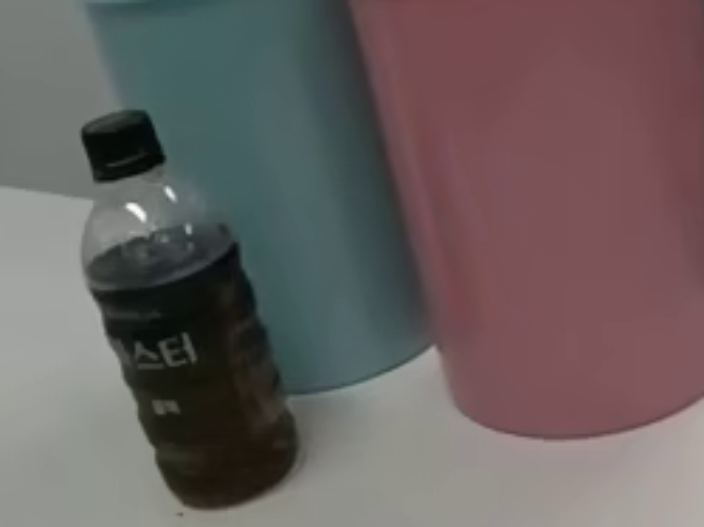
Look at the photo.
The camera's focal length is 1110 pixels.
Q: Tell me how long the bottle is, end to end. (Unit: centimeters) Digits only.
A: 18.5
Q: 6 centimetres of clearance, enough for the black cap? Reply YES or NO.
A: YES
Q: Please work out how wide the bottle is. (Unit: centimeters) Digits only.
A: 6.3
